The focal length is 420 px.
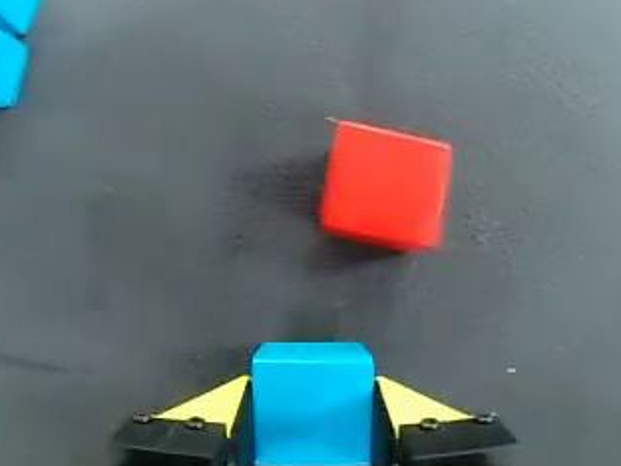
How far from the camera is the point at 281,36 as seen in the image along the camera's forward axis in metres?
0.145

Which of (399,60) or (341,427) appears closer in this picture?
(341,427)

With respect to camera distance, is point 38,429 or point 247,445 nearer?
point 247,445

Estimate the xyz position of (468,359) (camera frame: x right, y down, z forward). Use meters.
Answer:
(0.054, 0.044, 0.133)

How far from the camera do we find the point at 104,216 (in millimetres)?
140

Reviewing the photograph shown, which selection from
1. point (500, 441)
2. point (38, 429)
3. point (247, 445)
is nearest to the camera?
point (500, 441)

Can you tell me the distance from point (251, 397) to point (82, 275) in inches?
3.27

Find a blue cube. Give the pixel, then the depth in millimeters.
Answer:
[313,423], 97 millimeters

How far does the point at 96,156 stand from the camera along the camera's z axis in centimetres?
14.2

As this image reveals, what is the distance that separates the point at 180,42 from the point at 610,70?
0.186m

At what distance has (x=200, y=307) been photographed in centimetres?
13.6

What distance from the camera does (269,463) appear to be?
9.6cm

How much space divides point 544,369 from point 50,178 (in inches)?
7.93

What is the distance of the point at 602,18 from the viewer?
146mm

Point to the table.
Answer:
(552, 136)

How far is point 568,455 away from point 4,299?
0.236m

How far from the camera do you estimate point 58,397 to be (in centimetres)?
13.3

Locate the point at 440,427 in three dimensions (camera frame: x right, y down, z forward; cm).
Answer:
(2.7, 4.0, 7.7)

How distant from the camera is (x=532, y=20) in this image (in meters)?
0.145
